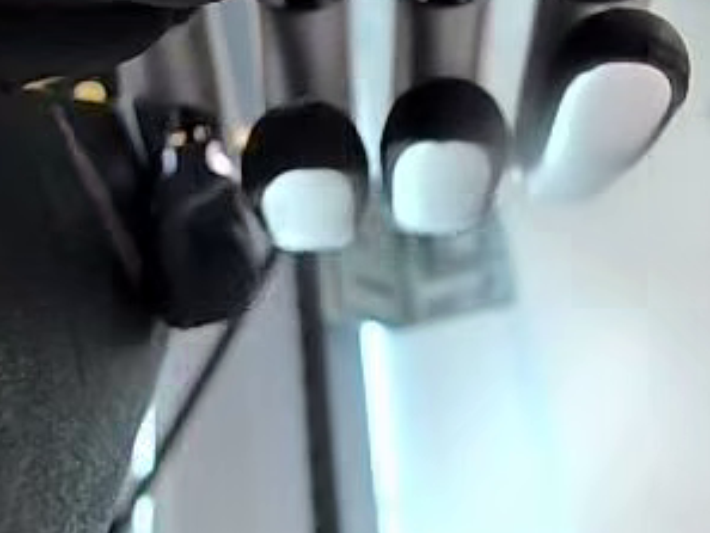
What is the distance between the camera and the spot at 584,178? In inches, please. 4.5 in
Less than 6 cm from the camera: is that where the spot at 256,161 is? No
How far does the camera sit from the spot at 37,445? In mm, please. 75 mm
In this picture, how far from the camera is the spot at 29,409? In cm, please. 7.4 cm
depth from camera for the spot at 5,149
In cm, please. 7.2 cm
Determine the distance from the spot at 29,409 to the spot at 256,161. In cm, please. 5.2 cm
